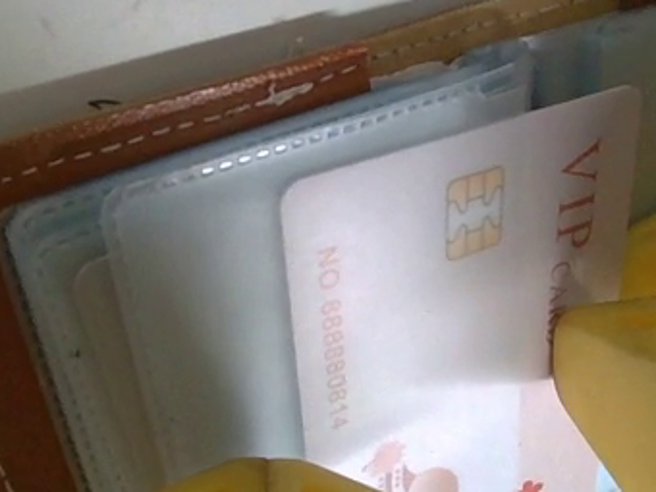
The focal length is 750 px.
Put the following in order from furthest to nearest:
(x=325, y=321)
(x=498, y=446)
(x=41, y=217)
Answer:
(x=498, y=446) → (x=325, y=321) → (x=41, y=217)

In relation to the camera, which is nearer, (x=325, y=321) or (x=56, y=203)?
(x=56, y=203)

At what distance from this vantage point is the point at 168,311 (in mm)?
84

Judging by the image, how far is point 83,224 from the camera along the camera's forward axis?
7.6 centimetres

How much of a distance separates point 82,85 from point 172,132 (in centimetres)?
1.1

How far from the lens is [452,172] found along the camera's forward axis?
9.5cm

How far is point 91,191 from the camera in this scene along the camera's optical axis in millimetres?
75

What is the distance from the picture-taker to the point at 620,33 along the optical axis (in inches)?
4.28

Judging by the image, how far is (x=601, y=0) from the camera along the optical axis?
11.0 cm

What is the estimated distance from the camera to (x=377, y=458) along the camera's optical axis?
0.352 feet

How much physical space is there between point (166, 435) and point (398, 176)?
0.04 m

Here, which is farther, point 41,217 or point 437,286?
point 437,286

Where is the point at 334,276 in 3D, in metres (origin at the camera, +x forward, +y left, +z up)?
(0.092, -0.001, -0.004)

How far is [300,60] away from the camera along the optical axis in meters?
0.09

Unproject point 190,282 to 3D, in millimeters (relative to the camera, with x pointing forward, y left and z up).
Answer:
(84, 16, -4)

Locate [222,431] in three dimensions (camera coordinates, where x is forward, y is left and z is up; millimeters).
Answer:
(93, 13, -23)

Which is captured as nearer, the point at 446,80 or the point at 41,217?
the point at 41,217

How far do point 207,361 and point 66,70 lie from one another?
0.04m

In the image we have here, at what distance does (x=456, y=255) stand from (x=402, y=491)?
0.122 ft

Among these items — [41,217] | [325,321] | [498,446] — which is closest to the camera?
[41,217]

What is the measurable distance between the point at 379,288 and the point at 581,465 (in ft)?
0.21

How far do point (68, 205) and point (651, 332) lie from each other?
7.2 cm

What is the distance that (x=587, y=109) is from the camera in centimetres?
10.4
